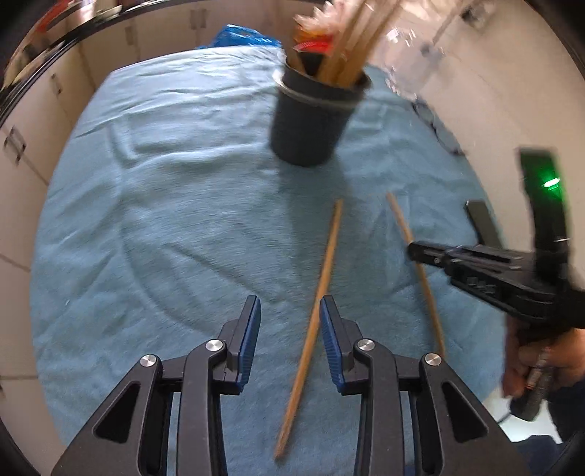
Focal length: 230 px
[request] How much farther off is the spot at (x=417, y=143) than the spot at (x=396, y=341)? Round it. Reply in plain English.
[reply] Just about 12 centimetres.
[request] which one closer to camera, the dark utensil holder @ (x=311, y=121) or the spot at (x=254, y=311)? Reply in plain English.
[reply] Closer: the spot at (x=254, y=311)
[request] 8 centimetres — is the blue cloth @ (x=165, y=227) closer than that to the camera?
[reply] No
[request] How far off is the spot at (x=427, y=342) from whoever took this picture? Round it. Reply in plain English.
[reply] The spot at (x=427, y=342) sits about 18 centimetres away.
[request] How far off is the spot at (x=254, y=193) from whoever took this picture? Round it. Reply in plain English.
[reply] That's 20 centimetres.
